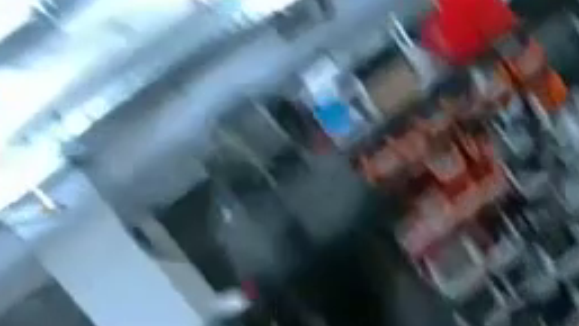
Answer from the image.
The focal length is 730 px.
The camera sees the spot at pixel (548,160) at a depth of 224 centimeters.
From where the picture was taken, the spot at pixel (492,255) is about 225 centimeters away.
When the spot at pixel (321,14) and the spot at pixel (537,234) are compared by distance to the camera, the closer is the spot at pixel (537,234).
